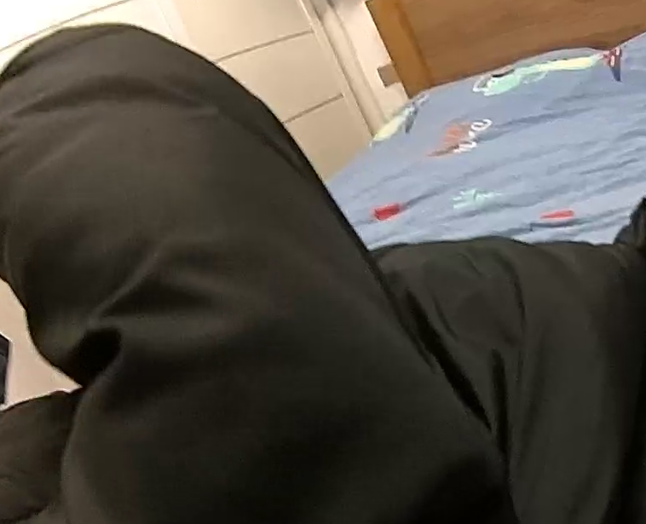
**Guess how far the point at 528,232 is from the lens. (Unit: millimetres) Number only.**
535

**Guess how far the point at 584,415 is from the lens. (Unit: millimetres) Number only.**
118

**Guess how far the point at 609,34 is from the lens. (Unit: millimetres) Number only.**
1314

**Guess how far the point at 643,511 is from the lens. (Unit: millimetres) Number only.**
114

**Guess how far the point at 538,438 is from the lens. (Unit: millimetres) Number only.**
118

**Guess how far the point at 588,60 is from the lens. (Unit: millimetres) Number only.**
1027

